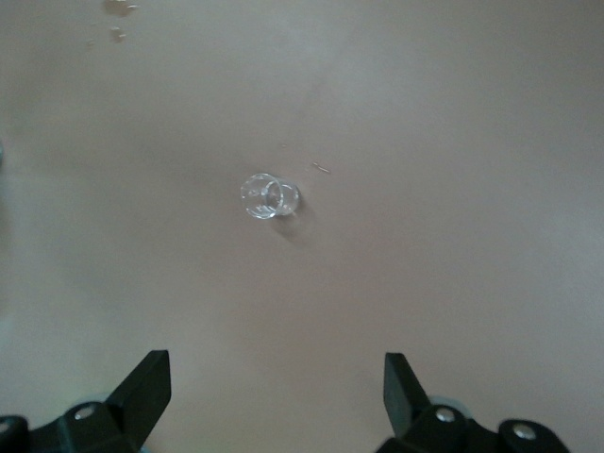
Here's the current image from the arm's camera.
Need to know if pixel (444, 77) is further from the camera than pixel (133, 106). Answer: Nope.
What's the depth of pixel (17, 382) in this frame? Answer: 0.620 meters.
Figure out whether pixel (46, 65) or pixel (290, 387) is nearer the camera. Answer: Pixel (290, 387).
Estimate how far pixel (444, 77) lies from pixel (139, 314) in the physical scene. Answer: 0.501 meters.
